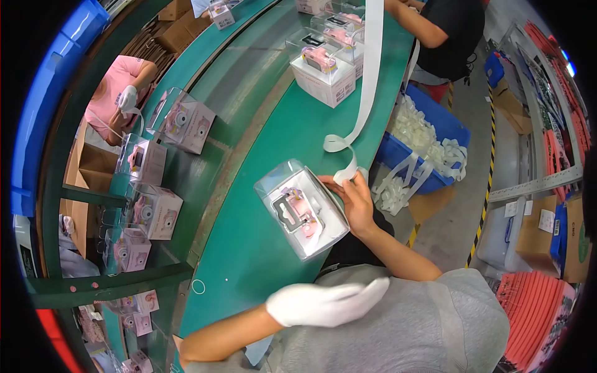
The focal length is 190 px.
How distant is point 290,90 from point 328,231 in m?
0.417

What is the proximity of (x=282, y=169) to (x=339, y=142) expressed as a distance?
0.486ft

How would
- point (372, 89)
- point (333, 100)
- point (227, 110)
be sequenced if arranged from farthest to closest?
point (227, 110)
point (333, 100)
point (372, 89)

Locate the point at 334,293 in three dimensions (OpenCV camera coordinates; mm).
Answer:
(34, 114, 198)

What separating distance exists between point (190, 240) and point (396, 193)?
1108 mm

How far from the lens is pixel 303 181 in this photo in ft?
1.160

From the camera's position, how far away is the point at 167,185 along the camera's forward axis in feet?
1.823

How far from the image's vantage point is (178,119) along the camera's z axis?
1.401 feet

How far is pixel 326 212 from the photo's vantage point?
13.22 inches

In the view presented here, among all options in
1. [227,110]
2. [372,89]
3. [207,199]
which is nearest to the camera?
[372,89]

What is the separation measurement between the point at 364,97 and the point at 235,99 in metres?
0.456

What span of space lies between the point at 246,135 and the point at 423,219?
113.3 cm

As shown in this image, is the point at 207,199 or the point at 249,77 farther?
the point at 249,77

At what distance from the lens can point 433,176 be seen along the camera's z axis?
0.791 meters

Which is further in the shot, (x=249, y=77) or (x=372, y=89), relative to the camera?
(x=249, y=77)

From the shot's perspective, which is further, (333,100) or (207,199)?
(207,199)

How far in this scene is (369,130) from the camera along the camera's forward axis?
444mm

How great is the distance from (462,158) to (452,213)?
0.407 meters

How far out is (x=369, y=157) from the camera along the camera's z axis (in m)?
0.437

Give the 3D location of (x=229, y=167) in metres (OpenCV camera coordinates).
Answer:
(-0.211, -0.072, 0.498)

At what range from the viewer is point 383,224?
1.736 feet

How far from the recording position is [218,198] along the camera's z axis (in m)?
0.491

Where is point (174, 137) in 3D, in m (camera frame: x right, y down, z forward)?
(-0.375, -0.161, 0.438)
